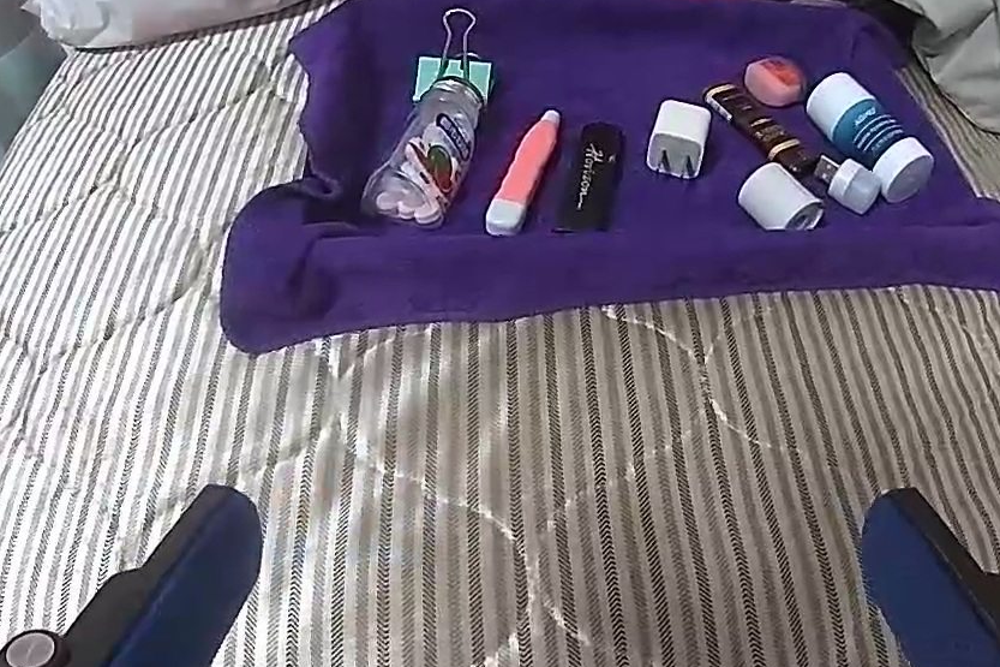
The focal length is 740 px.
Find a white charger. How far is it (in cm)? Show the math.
Location: (680, 138)
Edge pixels: (672, 176), (684, 102)
Apparent span = sqrt((684 - 672)^2 + (176 - 102)^2) = 75 px
Real span ≈ 3.9 cm
Distance from the camera = focal length * real span / apparent span = 740 * 3.9 / 75 = 38.5 cm
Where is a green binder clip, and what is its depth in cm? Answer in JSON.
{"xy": [455, 70], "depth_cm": 39.2}
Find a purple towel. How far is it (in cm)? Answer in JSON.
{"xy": [635, 280], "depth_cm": 31.0}
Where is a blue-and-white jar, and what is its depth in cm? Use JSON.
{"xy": [869, 136], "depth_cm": 36.6}
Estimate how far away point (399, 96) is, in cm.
39.9
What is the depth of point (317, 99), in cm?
35.0
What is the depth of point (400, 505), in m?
0.257
